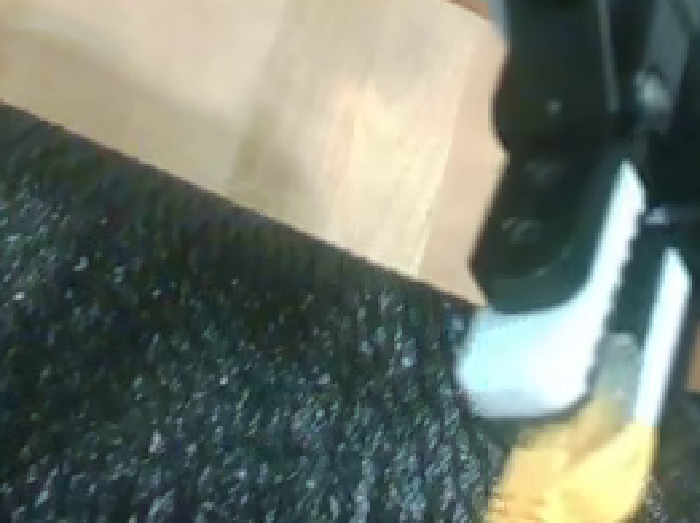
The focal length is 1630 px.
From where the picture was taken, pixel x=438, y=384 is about 56 cm away.
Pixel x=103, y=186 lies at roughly 54 cm from the camera.
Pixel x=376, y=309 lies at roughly 56 cm from the camera.
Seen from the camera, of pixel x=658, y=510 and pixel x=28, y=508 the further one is pixel x=658, y=510.
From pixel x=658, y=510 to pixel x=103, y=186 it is 22 cm.
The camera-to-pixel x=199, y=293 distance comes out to 54 cm.
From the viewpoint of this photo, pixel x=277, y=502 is 52 cm away.
